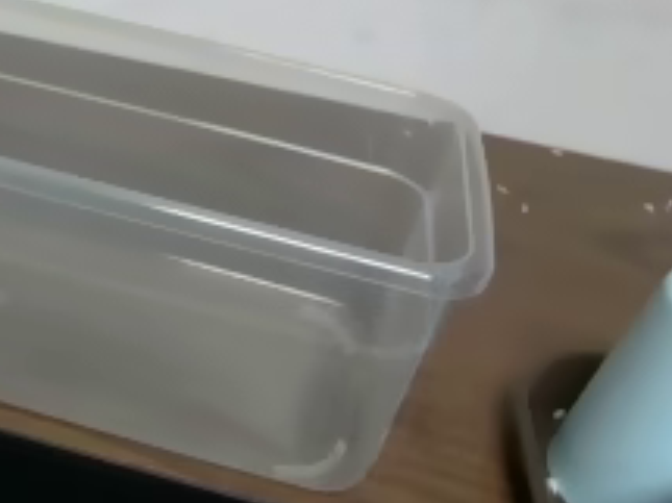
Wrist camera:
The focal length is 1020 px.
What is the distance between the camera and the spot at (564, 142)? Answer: 0.637 meters or so.
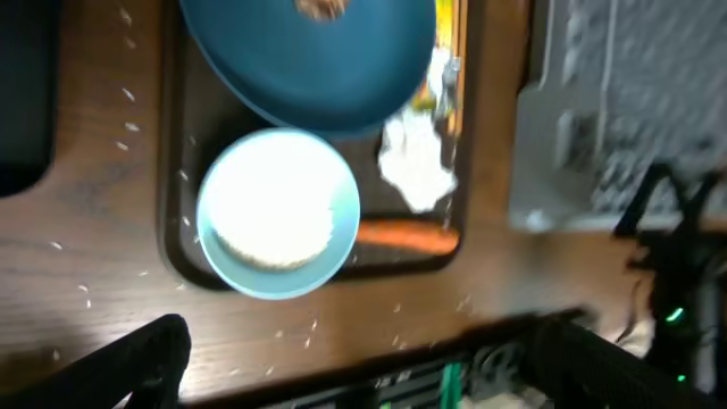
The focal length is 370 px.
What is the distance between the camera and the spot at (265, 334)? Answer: 0.311 meters or so.
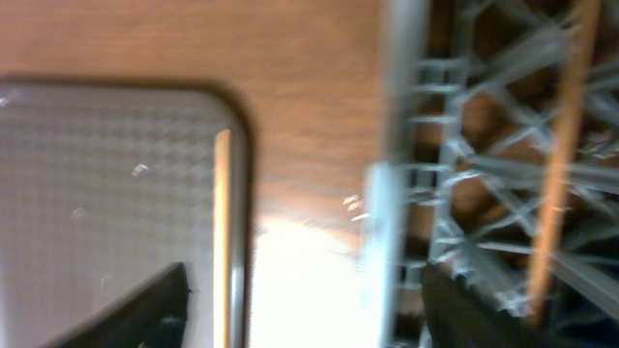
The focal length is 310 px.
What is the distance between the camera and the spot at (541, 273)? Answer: 0.193 meters or so.
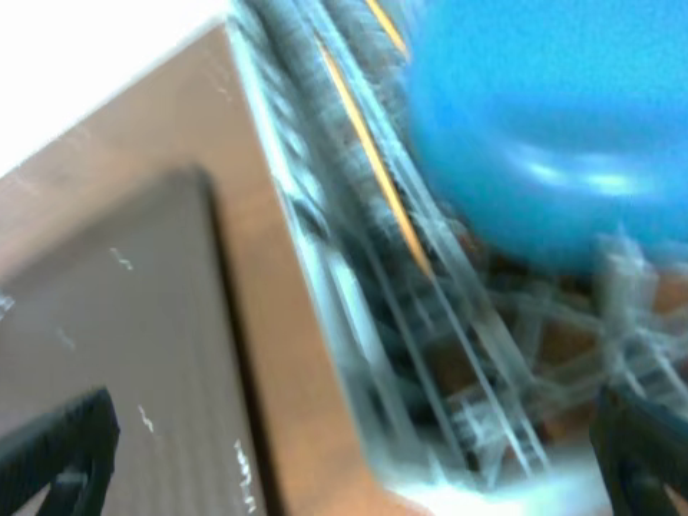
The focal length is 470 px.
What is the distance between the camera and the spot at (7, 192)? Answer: 0.594 meters or so.
